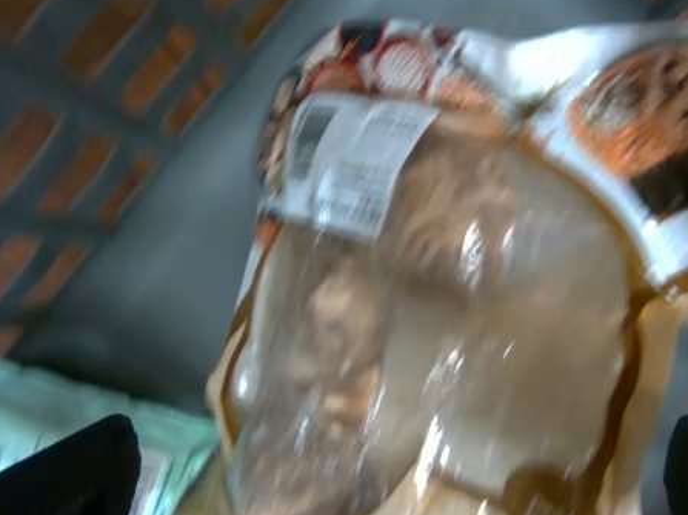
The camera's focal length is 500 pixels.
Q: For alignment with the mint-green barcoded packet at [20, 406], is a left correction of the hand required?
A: Yes.
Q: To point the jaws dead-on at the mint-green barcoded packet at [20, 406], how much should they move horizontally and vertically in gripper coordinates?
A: 12.3 cm to the left and 4.1 cm down.
